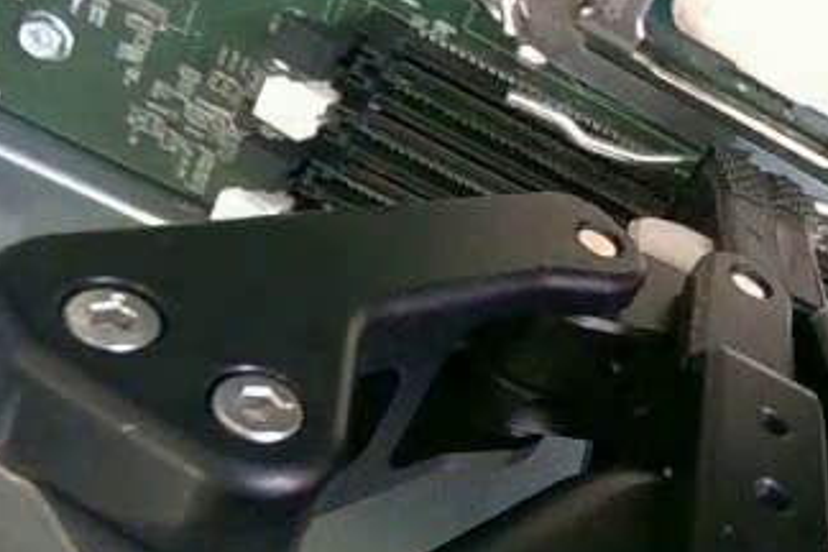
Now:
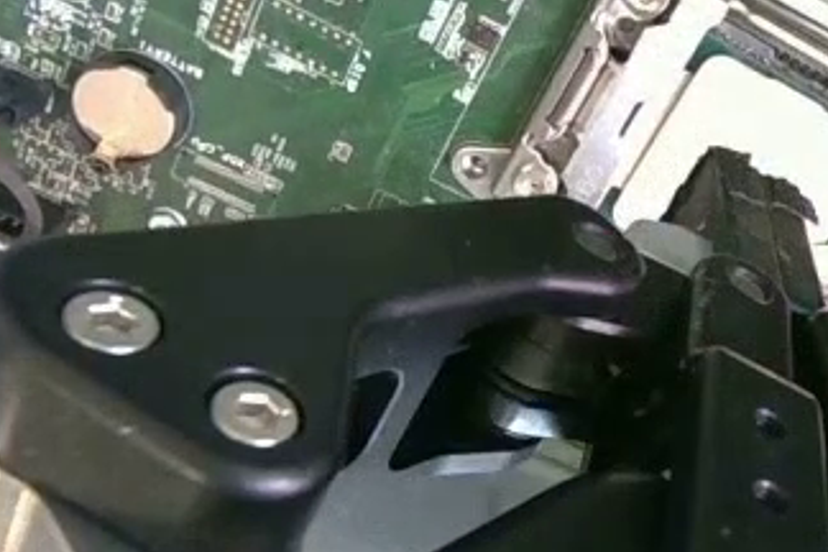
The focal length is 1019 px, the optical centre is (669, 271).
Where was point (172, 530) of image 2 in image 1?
on the gripper
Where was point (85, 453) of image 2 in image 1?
on the gripper
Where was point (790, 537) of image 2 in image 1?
on the gripper
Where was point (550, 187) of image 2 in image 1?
out of view
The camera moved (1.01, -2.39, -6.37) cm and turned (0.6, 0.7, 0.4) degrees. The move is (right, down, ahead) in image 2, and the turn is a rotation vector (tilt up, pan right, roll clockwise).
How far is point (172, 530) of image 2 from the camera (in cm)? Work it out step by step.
In image 1: it moves with the camera, so can't triangulate
Depth by eye ≈ 6.5 cm
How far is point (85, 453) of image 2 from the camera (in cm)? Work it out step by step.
In image 1: it moves with the camera, so can't triangulate
Depth by eye ≈ 6.5 cm
